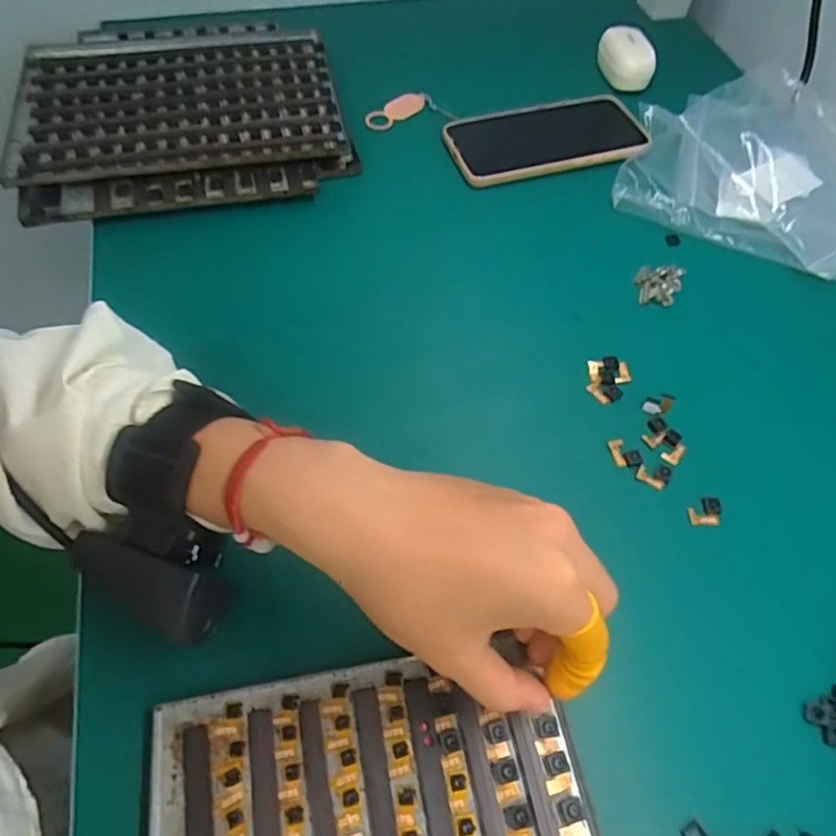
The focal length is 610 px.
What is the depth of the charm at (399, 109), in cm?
51.8
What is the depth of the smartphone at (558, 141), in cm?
49.9
